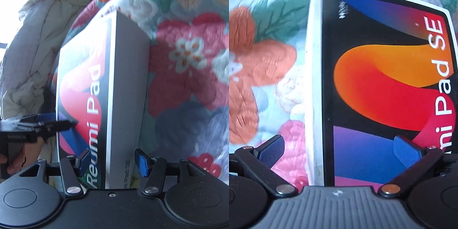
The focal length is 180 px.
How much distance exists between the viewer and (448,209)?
4.6cm

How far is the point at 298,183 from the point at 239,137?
0.08m

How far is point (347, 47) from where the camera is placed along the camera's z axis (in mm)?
141

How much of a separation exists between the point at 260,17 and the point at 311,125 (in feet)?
0.45

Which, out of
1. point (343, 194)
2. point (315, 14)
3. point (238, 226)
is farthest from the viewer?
point (315, 14)

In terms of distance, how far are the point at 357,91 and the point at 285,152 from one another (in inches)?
3.98

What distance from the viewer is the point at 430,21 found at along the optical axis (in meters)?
0.16

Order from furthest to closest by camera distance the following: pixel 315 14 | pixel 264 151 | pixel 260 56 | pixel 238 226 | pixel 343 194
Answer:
pixel 260 56, pixel 315 14, pixel 264 151, pixel 343 194, pixel 238 226

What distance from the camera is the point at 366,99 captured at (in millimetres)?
145

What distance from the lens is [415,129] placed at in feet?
0.52

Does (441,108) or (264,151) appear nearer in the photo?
(264,151)

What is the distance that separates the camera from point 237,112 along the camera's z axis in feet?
0.56

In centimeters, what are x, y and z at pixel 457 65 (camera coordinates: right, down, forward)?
(13.4, -5.3, 17.3)

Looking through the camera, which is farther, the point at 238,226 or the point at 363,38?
the point at 363,38

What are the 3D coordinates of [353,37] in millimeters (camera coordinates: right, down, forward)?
(9, -65, 142)

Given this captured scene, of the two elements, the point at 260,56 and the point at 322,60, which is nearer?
the point at 322,60

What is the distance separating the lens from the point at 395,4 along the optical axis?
0.15m

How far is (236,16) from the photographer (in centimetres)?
15.3

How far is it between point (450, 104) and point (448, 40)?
75 millimetres

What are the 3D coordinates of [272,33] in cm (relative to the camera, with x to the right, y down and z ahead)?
(-8.9, -10.0, 19.3)

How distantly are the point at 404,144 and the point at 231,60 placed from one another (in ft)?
0.70

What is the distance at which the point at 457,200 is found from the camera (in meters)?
0.05

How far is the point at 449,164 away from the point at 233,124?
0.20 meters
